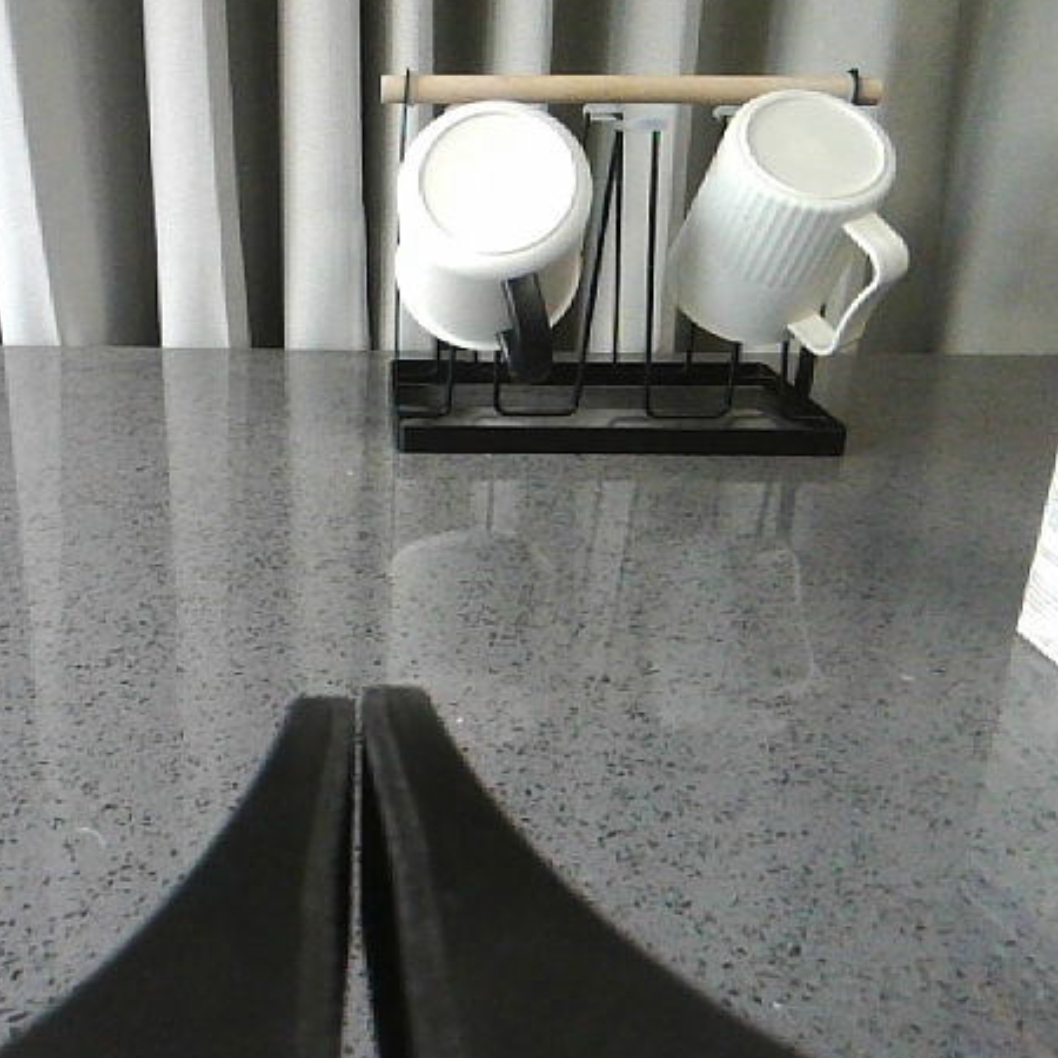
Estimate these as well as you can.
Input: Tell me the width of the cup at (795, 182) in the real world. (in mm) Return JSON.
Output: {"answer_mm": 96}
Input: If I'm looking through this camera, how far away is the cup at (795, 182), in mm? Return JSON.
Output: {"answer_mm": 506}
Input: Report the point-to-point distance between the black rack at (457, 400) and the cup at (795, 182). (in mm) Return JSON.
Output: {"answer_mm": 209}
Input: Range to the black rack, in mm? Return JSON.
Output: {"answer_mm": 639}
